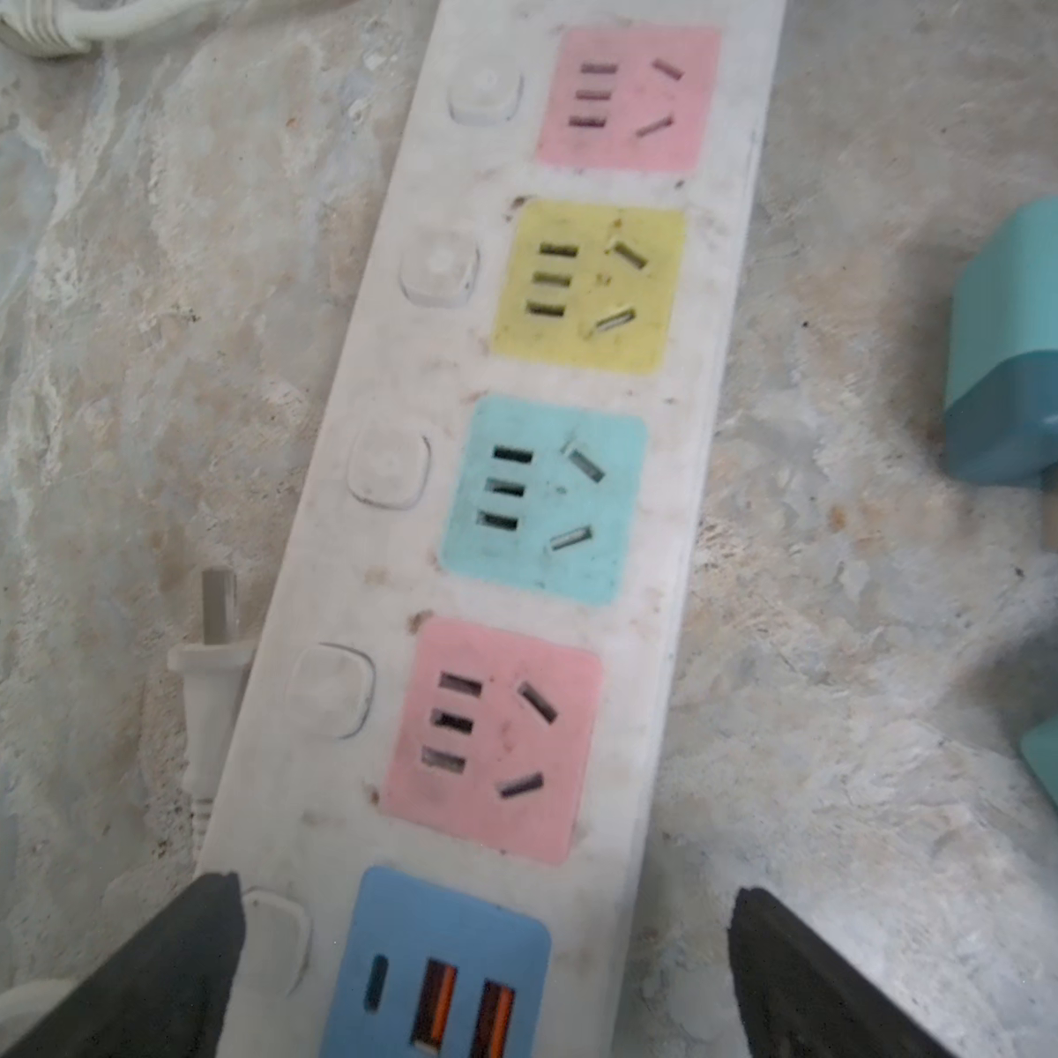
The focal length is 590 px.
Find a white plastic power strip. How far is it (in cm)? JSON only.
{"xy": [301, 828], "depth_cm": 11.2}
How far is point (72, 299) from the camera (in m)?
0.177
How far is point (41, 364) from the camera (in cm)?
17.4
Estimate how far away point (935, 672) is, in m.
0.119
